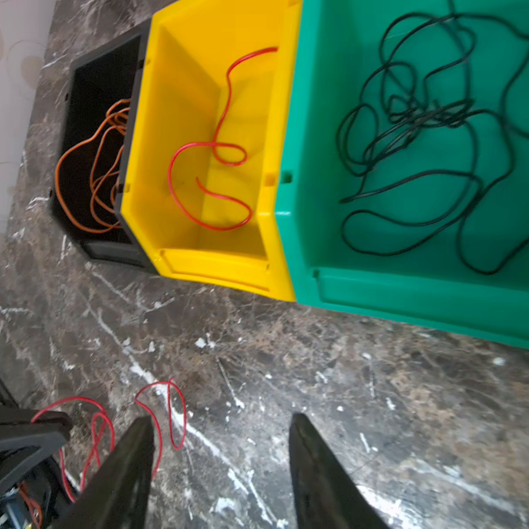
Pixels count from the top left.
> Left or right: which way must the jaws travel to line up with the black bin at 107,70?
Left.
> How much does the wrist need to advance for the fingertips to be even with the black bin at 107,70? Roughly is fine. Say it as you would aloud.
Twenty-seven centimetres.
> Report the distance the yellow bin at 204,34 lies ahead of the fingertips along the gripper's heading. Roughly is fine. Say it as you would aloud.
Twenty centimetres.
